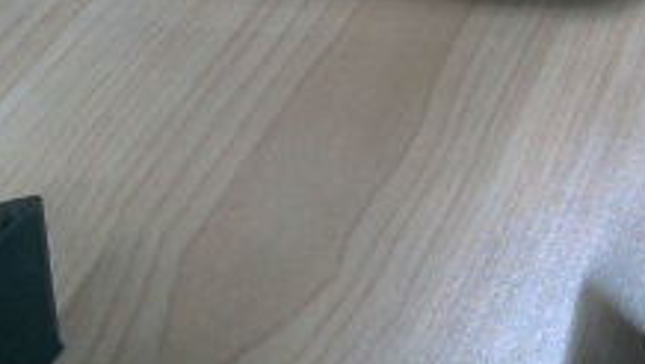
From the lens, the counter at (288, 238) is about 105 millimetres away.
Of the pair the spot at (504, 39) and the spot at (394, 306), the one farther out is the spot at (504, 39).
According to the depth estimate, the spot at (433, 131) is 116 millimetres from the camera.
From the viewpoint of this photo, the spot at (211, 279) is 101 millimetres away.
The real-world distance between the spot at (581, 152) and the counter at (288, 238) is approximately 54 millimetres.
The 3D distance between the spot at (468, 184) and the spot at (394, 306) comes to 26 millimetres.
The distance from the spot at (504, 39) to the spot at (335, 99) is 36 millimetres.
